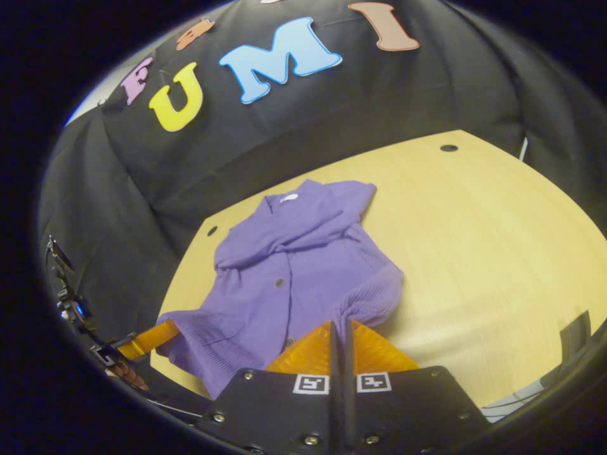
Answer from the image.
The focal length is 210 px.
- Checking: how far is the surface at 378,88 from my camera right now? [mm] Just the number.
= 438
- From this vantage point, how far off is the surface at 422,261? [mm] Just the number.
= 253
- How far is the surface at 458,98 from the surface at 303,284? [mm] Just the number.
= 762
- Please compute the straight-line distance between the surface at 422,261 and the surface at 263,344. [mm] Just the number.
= 274
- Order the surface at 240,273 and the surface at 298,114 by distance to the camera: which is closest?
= surface at 240,273
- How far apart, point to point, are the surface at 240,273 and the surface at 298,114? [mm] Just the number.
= 534
